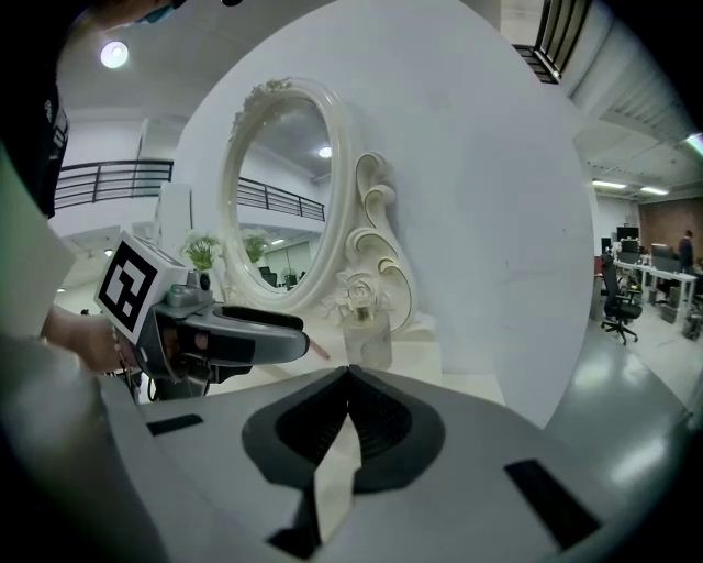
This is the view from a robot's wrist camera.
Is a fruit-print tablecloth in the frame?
No
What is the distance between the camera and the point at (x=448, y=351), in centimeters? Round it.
28
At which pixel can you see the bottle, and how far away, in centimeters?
(x=368, y=335), 20 centimeters
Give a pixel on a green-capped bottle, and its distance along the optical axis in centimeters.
No green-capped bottle in this image
